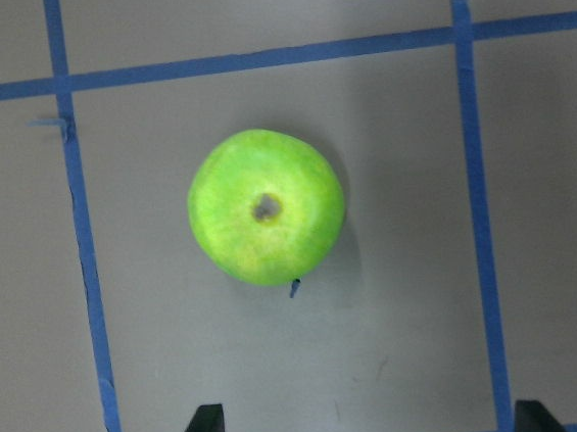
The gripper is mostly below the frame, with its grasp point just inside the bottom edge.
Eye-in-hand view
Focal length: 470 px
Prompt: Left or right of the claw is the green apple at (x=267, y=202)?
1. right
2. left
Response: 2

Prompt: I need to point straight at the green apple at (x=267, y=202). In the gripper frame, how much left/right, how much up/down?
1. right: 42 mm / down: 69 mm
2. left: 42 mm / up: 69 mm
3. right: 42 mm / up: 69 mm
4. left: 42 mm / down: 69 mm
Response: 2

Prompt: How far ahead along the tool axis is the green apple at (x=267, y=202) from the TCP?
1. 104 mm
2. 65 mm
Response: 2

